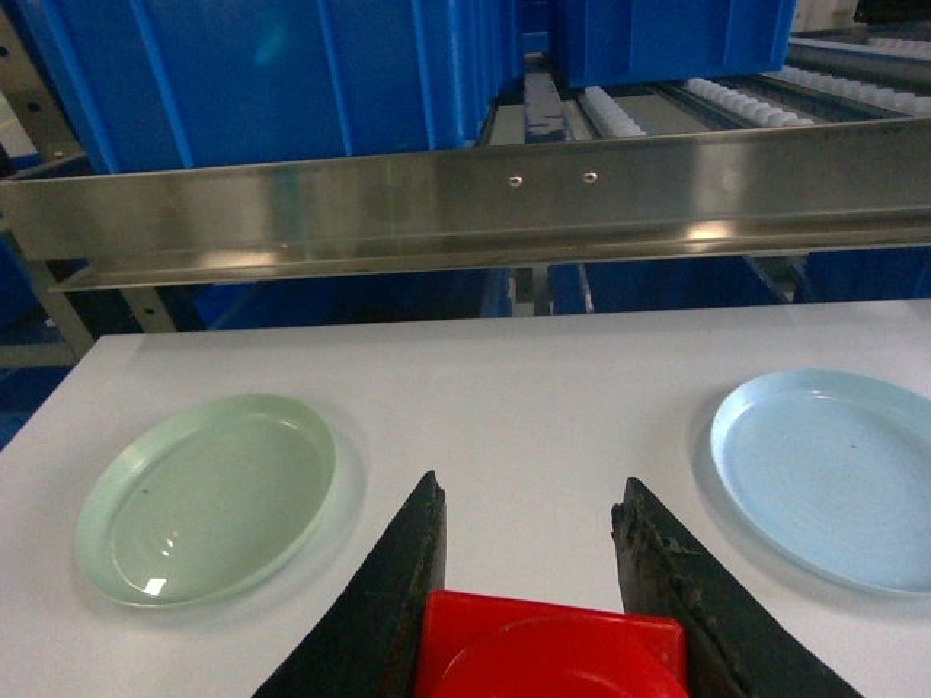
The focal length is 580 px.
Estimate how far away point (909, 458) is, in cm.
40.3
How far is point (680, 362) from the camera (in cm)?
50.6
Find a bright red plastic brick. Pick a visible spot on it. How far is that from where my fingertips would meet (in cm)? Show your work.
Where the fingertips would meet: at (525, 493), depth ~ 10.1 cm
Bright red plastic brick: at (553, 653), depth ~ 6.5 cm
Ahead = object depth - fingertip depth = 6.5 - 10.1 = -3.6 cm
Right of the fingertips ~ 0.0 cm
Down from the fingertips ~ 1.0 cm
Distance = sqrt(ahead**2 + right**2 + down**2) = sqrt((-3.6)**2 + 0.0**2 + 1.0**2) = 3.7 cm
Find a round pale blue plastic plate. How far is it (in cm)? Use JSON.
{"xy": [832, 473], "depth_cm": 39.9}
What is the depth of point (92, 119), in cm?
44.8
